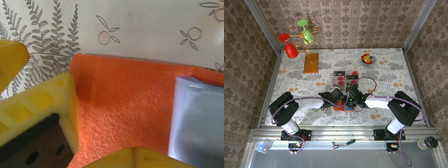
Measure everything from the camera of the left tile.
How far must the jaws travel forward to reach the level of the card holder near (x=119, y=104)? Reply in plain English.
=> Estimated 3 cm.
pointing at the card holder near (x=119, y=104): required horizontal and vertical move
Reply in plain English.
=> Move 1 cm left and 1 cm up to align with the card holder near (x=119, y=104).
